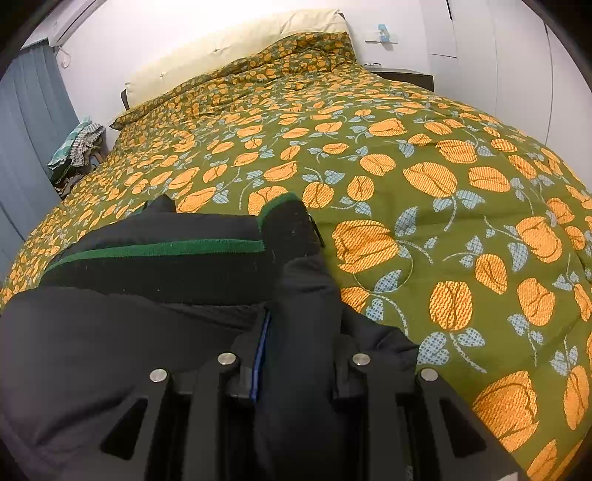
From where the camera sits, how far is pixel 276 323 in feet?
0.31

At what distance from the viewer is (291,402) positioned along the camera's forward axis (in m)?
0.07

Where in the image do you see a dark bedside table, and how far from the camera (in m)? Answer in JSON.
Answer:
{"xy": [407, 77], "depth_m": 0.859}

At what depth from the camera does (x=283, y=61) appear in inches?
33.91

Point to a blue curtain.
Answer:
(26, 129)

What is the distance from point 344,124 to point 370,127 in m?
0.04

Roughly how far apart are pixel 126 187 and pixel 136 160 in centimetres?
30.3

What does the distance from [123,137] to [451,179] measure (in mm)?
1650

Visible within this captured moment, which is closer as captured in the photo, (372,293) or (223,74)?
(372,293)

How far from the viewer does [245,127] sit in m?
0.35

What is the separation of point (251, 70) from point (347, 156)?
113.9cm

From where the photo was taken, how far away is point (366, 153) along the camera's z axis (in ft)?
0.67

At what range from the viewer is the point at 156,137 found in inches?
27.62

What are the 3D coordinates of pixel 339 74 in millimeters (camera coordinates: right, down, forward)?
(208, -809, 756)

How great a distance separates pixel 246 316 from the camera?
12.4 cm

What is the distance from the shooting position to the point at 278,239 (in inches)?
4.76

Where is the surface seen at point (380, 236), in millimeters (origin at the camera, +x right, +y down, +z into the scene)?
(60, -14, 148)

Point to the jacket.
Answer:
(129, 333)

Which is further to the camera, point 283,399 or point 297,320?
point 297,320

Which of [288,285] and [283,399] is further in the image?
[288,285]
